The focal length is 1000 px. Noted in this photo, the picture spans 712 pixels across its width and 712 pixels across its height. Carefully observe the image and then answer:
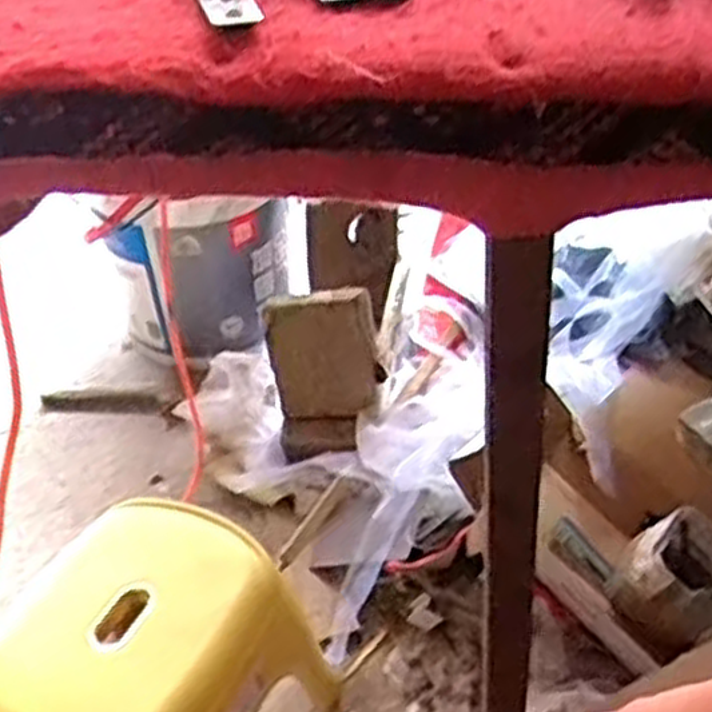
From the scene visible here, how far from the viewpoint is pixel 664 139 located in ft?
1.25

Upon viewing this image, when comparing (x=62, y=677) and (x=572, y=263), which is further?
(x=572, y=263)

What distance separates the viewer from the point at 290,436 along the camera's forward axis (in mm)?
1347

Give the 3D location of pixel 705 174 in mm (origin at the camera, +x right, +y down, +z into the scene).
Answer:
(139, -72, 389)

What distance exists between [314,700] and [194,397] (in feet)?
1.48

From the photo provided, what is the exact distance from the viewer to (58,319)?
1525 millimetres

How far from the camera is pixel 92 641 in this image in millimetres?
918

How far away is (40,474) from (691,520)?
849mm

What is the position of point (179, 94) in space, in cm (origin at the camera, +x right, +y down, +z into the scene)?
(-6.7, -9.9, 38.2)

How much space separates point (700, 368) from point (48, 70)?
116.5 cm

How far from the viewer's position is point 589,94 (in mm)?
372

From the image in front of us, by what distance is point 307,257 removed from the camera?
148.2 centimetres

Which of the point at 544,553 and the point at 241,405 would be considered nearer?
the point at 544,553

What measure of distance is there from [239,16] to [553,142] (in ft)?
0.44

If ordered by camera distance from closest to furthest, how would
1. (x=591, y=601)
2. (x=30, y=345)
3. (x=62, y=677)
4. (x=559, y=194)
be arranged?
(x=559, y=194) < (x=62, y=677) < (x=591, y=601) < (x=30, y=345)

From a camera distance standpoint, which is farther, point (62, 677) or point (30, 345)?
point (30, 345)

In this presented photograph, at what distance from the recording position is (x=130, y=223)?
138.7 cm

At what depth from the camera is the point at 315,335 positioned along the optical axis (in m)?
1.27

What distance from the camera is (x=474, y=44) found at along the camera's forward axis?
0.39m

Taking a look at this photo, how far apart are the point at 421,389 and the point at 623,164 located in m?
0.95

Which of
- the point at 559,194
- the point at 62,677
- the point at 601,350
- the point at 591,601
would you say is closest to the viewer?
the point at 559,194

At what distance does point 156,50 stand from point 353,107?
3.19 inches

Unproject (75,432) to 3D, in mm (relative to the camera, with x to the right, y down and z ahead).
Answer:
(-392, 106, 1430)
